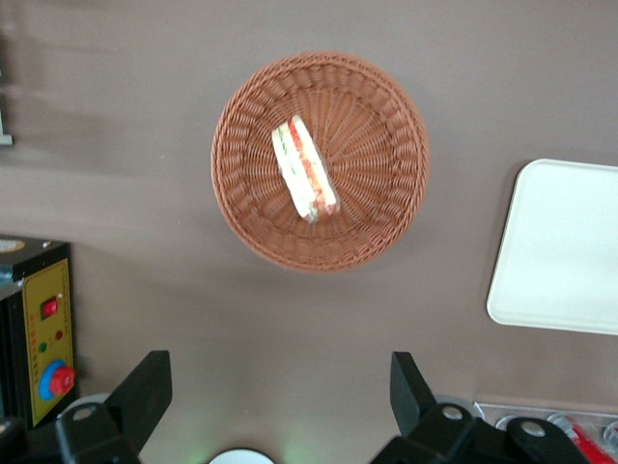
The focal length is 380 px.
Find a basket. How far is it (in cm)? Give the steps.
Location: (365, 126)
Opposite edges: (320, 52), (320, 272)
Apparent size = 272 - 52 = 220 px
Real size ≈ 29.0 cm
Distance from the camera = focal length · real size / apparent size = 380 · 29.0 / 220 = 50.1 cm
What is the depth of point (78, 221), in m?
0.580
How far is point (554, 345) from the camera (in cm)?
62.8
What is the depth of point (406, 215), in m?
0.518
